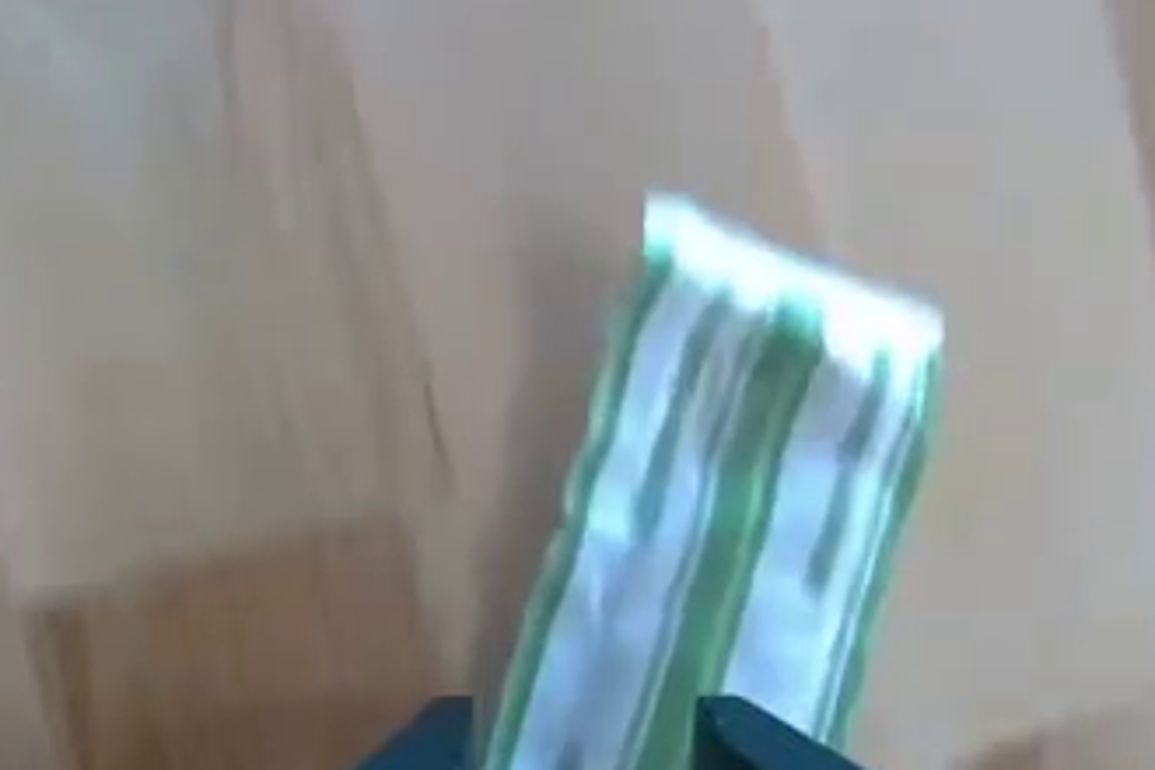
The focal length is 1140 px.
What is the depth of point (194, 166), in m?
0.112
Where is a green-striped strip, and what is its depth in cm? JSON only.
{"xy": [715, 628], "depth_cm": 11.9}
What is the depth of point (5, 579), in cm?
10.9
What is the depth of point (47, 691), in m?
0.109
